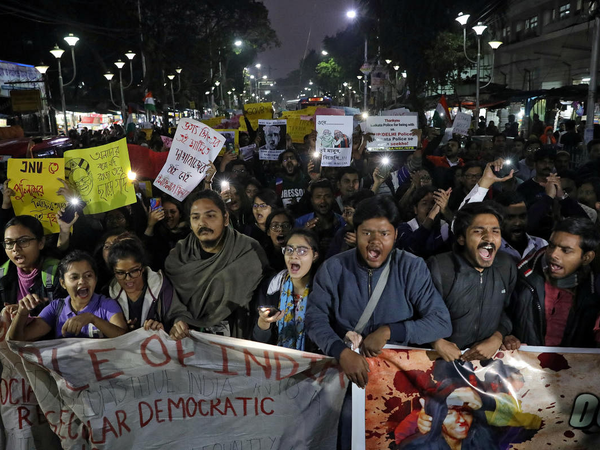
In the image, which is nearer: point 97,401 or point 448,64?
point 97,401

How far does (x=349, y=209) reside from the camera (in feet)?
14.2

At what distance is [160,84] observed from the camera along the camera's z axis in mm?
33824

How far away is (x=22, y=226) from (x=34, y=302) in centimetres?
85

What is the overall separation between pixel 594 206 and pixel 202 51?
37.5 metres

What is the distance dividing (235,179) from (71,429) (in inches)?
139

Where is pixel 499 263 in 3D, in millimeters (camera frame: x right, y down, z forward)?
(1142, 218, 2983)

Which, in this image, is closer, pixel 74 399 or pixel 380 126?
pixel 74 399

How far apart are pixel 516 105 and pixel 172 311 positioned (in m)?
28.2

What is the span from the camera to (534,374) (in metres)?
2.87

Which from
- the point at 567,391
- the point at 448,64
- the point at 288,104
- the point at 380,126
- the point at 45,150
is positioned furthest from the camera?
the point at 288,104

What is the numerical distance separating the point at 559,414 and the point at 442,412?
0.64m

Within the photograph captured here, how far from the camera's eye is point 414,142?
7741mm

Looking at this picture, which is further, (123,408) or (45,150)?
(45,150)

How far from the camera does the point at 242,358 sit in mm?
3012

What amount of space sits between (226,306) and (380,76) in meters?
31.6

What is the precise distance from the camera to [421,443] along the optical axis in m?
2.93

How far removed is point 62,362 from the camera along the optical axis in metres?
2.99

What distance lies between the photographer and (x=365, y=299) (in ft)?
9.39

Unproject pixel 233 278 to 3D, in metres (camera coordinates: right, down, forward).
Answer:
(-0.45, 0.36, 3.51)

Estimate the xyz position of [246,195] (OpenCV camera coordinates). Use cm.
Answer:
(-59, -33, 575)

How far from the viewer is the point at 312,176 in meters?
6.49

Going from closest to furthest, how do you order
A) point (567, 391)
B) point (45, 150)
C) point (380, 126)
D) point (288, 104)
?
point (567, 391) → point (380, 126) → point (45, 150) → point (288, 104)
